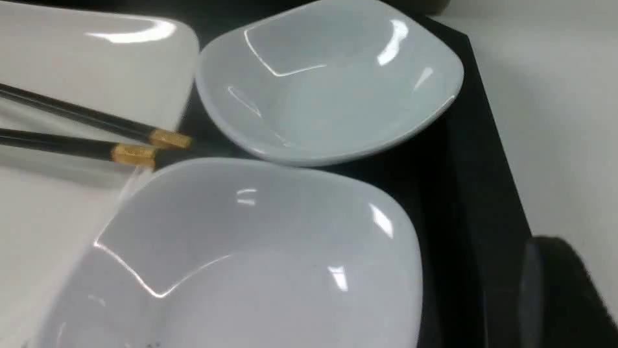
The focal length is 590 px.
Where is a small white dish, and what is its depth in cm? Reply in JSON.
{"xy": [330, 79], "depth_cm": 34.1}
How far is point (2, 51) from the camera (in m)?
0.33
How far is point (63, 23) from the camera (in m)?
0.35
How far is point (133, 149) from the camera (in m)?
0.28
